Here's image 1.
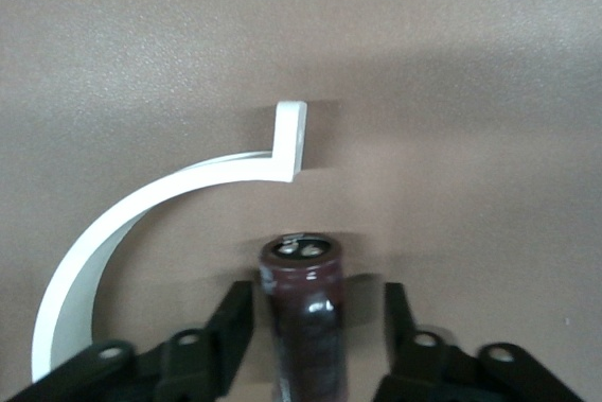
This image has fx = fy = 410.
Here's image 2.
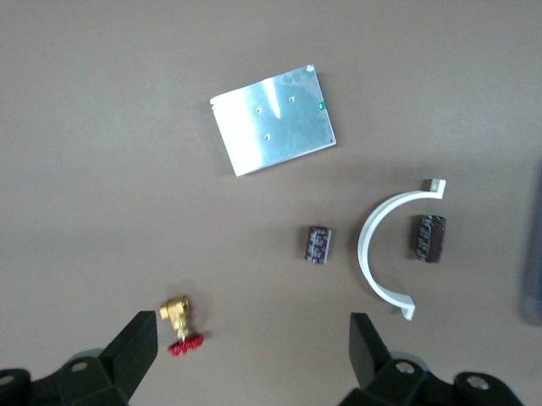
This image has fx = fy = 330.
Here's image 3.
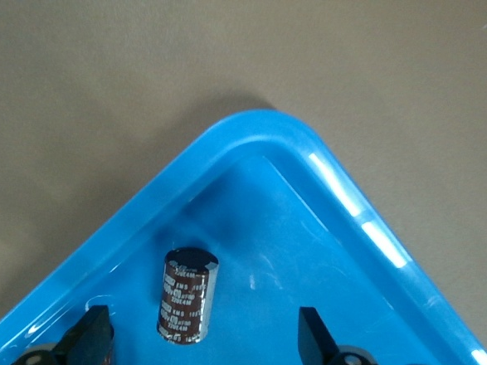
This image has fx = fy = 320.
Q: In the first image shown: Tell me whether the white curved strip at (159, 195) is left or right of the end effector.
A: Left
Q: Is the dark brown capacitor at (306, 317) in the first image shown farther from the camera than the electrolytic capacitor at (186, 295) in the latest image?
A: No
